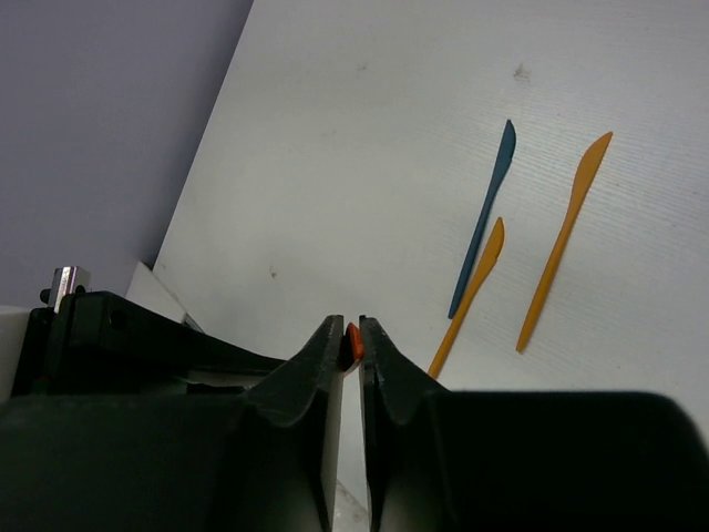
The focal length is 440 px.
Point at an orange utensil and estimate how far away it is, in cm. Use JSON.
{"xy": [592, 160], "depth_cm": 34.5}
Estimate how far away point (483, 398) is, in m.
0.034
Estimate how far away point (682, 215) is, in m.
0.304
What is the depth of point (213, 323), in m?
0.626
